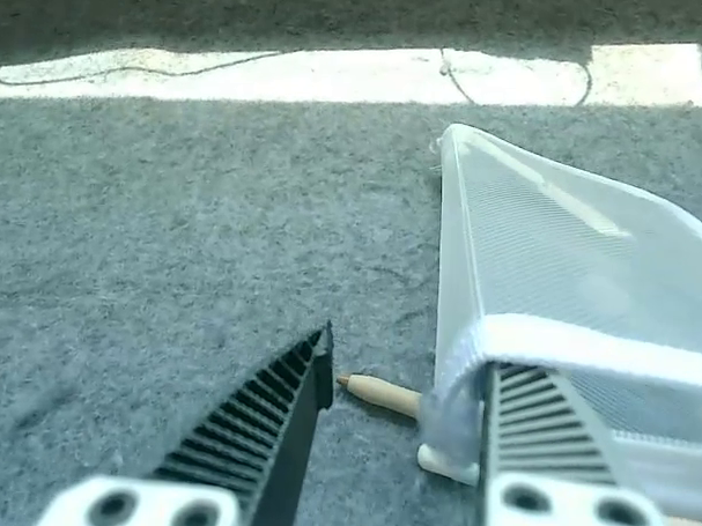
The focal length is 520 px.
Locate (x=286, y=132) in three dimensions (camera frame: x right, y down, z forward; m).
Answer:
(-0.041, -0.082, 0.328)

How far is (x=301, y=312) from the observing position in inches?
10.10

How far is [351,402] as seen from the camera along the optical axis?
232mm

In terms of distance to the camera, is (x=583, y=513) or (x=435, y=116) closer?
(x=583, y=513)

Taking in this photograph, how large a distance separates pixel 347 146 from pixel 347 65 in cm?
8.1

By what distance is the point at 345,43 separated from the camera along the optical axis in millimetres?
381

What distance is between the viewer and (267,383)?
11.4 cm

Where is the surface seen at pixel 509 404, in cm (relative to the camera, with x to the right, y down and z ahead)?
(2.9, 2.6, 9.7)

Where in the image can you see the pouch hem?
[581,343]

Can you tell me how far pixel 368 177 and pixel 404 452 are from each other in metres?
0.157

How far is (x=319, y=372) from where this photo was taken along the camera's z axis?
12.3 cm

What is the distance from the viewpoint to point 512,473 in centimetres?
7.7

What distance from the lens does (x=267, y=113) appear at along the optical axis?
337 millimetres

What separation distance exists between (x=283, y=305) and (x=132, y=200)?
0.370 feet

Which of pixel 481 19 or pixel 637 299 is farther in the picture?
pixel 481 19

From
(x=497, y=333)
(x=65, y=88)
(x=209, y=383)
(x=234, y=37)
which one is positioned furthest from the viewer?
(x=234, y=37)

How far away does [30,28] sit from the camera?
1.278ft

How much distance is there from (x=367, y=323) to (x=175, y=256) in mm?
108
